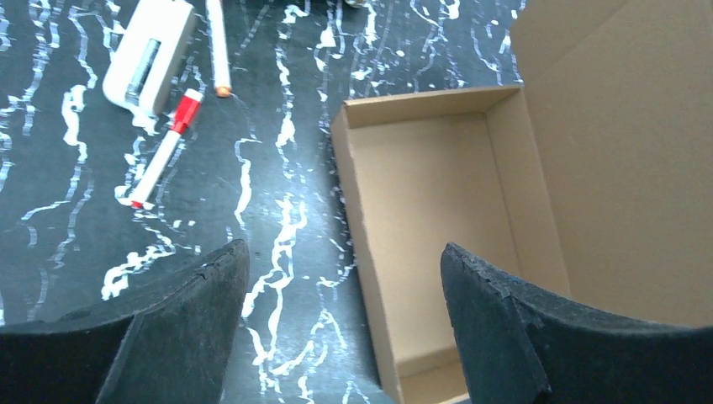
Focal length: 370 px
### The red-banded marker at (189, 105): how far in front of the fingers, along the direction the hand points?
7 inches.

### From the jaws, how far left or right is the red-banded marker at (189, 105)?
Left: 5 inches.

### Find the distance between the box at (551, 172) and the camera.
13 inches.

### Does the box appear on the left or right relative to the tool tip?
Right.

